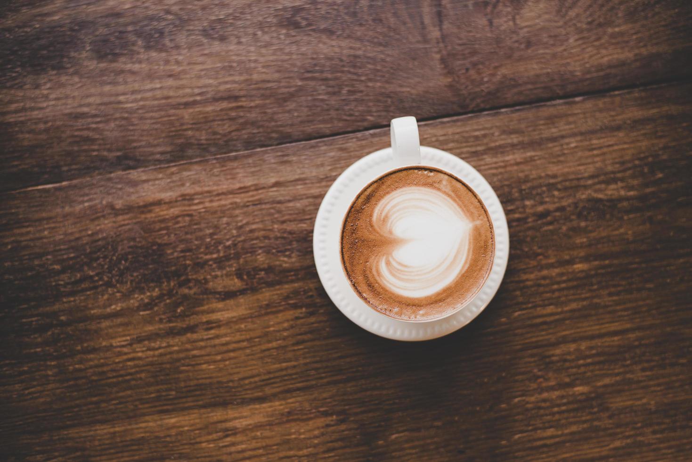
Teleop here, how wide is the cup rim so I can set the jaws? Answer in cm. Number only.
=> 9.6
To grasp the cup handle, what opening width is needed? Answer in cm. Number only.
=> 1.7
